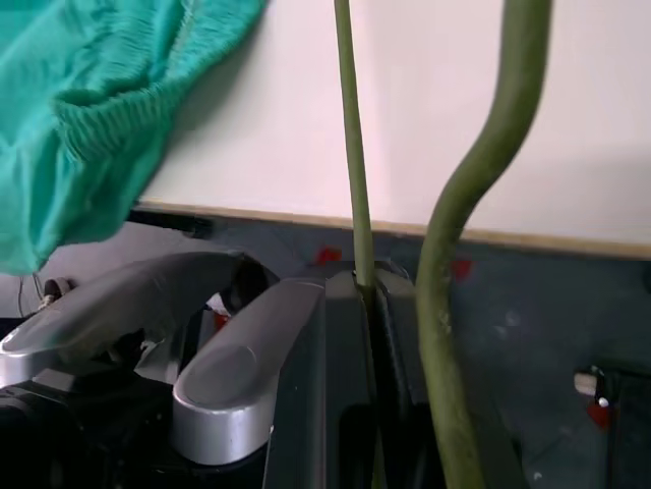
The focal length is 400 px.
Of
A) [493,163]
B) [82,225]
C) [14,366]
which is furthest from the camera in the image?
[14,366]

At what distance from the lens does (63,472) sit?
0.803 feet

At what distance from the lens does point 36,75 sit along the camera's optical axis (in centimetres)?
17.8

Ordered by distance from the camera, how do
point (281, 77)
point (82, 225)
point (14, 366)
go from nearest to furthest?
point (281, 77), point (82, 225), point (14, 366)

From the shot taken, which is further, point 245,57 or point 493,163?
point 245,57

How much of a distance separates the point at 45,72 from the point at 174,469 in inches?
9.26

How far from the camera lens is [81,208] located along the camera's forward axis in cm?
18.0

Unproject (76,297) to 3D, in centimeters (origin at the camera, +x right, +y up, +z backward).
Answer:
(-25.2, -5.3, -40.9)

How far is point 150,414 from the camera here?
10.91 inches

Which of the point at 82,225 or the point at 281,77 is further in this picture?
the point at 82,225

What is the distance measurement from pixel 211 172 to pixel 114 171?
0.152 feet

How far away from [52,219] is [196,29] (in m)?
0.109

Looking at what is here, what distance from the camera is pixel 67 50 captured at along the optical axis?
17.3cm

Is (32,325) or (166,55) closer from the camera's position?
(166,55)

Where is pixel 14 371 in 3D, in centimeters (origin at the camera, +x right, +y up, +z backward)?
(-27.1, -11.1, -35.0)

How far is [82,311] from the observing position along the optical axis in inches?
15.37

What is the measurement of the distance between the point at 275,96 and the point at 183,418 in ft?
0.700

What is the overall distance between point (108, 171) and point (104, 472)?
7.69 inches

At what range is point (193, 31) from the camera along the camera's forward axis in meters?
0.154

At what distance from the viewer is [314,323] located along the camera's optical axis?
7.3cm

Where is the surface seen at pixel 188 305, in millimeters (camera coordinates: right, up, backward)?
(-169, -75, -508)

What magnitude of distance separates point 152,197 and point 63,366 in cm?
21.1

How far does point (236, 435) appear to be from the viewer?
0.248m
